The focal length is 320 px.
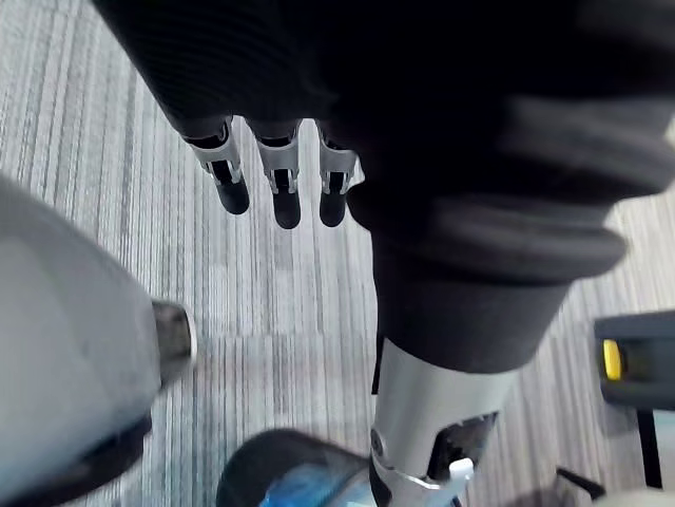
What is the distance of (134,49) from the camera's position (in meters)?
0.064

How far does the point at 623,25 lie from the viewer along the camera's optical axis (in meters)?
0.041

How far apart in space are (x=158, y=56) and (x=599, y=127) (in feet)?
0.268

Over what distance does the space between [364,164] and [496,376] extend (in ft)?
0.181

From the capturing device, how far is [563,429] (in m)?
0.813

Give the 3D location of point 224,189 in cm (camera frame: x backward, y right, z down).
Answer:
(-16.3, -6.3, -3.8)

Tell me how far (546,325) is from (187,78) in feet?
0.312

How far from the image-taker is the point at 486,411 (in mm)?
77

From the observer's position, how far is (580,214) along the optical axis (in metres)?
0.055

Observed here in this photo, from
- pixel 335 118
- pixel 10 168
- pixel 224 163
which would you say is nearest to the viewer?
pixel 335 118

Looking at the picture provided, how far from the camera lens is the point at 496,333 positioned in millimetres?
63

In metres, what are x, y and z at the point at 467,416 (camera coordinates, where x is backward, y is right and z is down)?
(-0.077, 0.029, 0.037)

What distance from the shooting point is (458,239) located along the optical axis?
0.054 meters

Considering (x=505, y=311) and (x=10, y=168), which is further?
(x=10, y=168)

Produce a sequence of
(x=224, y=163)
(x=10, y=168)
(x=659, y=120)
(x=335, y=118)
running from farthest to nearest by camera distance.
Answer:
(x=10, y=168), (x=224, y=163), (x=335, y=118), (x=659, y=120)

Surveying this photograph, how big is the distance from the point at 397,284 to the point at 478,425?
0.043m

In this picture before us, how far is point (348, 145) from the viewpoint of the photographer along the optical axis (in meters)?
0.074

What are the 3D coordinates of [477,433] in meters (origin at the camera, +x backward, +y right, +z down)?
(-0.081, 0.033, 0.043)

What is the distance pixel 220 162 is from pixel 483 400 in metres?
0.134

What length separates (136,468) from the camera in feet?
1.239

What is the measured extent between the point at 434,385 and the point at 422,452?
0.084 feet

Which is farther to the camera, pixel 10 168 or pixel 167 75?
pixel 10 168

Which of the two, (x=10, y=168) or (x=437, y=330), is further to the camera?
(x=10, y=168)
